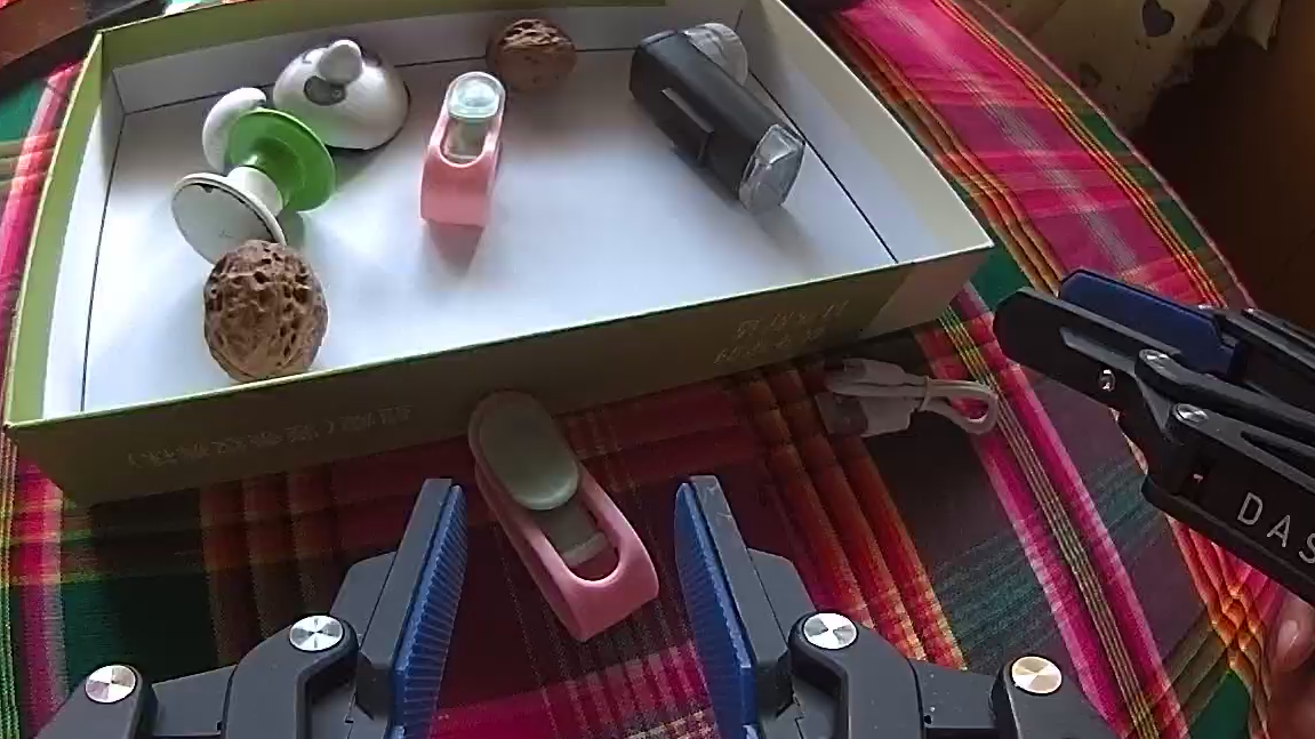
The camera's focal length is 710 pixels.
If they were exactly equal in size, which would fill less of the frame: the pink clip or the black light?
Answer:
The black light
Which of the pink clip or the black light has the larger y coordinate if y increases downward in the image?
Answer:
The pink clip
